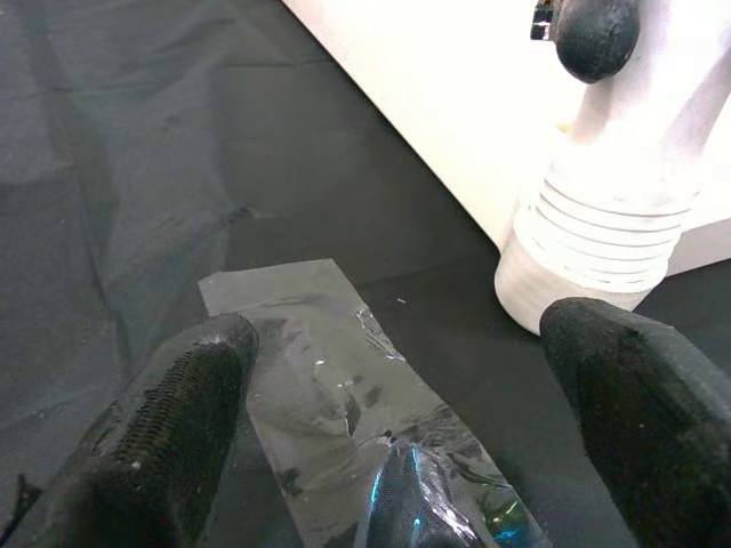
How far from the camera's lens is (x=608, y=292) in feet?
0.593

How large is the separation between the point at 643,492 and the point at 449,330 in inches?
5.79

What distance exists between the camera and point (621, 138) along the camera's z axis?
15.3 centimetres

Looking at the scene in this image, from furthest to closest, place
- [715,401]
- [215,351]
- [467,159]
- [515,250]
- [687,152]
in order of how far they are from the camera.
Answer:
[467,159] → [515,250] → [687,152] → [215,351] → [715,401]

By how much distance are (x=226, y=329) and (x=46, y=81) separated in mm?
346

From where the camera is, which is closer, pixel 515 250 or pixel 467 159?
pixel 515 250

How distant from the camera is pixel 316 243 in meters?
0.244

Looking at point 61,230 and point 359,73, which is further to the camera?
point 359,73

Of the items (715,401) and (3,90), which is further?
(3,90)

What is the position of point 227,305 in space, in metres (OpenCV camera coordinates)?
(-0.064, 0.015, 0.211)

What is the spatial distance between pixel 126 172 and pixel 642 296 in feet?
0.887

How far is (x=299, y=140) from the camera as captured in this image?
0.304 m

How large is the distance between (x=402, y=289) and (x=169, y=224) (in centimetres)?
12.6

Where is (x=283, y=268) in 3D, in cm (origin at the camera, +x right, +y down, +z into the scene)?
(-4.2, -0.2, 22.9)

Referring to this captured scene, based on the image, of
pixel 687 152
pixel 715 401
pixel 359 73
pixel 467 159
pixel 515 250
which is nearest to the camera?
pixel 715 401

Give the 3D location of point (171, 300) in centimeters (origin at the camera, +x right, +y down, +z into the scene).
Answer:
(-8.9, 1.3, 21.0)

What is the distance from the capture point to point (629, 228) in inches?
6.49

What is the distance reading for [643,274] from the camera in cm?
17.8

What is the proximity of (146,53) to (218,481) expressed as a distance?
393 mm

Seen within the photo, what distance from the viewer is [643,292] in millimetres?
184

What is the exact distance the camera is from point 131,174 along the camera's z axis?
0.266 metres

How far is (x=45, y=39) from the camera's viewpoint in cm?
37.4

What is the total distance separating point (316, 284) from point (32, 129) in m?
0.217
